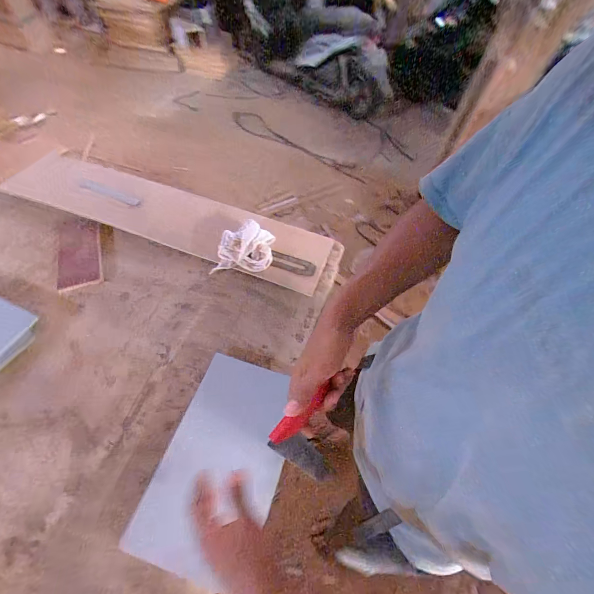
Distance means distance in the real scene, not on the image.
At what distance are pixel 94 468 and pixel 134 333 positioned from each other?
0.24 meters

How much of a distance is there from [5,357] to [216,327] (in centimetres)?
38.6

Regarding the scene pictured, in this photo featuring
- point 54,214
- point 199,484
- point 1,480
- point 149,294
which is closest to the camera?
point 199,484

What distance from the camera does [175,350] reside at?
612 mm

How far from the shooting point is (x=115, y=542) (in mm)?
452

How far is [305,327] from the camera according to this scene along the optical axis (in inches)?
25.87

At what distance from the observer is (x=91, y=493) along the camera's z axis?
0.49 meters

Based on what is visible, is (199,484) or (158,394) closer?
(199,484)

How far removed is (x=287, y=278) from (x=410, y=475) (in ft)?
1.48

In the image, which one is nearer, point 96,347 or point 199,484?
point 199,484

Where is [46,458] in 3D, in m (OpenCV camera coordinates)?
(-0.412, 0.266, 0.506)

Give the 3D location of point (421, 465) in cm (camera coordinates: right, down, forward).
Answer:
(16.6, 22.5, 40.9)

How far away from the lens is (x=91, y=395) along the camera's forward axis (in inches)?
22.04

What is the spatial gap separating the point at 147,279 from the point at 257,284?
247 mm

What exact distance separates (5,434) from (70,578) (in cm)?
25.6

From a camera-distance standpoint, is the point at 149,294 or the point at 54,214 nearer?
the point at 149,294

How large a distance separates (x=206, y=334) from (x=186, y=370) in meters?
0.08

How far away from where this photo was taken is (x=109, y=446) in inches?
20.43

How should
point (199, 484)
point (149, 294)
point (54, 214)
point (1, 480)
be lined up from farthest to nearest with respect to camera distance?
point (54, 214) > point (149, 294) > point (1, 480) > point (199, 484)

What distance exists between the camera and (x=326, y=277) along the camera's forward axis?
2.362ft

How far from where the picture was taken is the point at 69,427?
1.739 feet

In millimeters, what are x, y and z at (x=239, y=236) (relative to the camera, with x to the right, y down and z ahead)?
(-134, -140, 714)

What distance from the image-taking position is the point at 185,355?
608 millimetres
